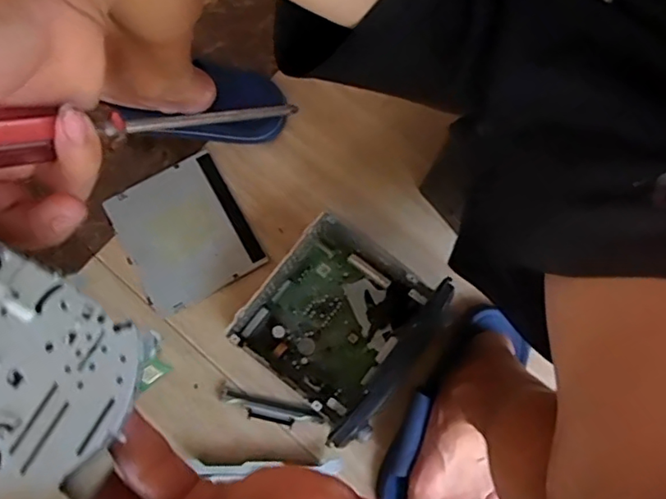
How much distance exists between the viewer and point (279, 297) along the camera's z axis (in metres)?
0.682

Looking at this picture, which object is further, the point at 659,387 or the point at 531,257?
the point at 531,257

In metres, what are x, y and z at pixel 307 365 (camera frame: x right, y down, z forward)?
(-0.031, 0.139, 0.672)

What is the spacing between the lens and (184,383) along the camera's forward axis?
0.680 metres

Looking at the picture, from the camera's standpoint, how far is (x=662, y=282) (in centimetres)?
32.1

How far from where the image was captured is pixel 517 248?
0.451 metres

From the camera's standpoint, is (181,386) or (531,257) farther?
(181,386)

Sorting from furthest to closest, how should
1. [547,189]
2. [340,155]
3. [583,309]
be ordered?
[340,155] → [547,189] → [583,309]

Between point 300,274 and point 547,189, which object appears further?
point 300,274

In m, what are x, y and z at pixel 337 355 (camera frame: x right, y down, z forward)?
(0.006, 0.129, 0.681)

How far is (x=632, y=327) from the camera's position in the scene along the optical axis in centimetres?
31.8

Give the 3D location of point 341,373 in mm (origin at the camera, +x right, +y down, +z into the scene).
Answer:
(10, 149, 672)

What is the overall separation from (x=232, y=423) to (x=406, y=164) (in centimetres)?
39.5

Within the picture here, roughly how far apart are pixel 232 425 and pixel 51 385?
1.665ft

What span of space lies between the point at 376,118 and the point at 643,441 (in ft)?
1.827

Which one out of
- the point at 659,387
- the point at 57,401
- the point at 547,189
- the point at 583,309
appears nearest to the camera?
the point at 57,401

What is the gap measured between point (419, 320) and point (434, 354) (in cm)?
9.7

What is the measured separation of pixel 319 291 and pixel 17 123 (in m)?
0.514

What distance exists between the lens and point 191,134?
0.748 m

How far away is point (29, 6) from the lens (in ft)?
0.681

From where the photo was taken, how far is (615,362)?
0.317m

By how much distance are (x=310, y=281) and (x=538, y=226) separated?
13.31 inches

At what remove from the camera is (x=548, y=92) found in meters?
0.412
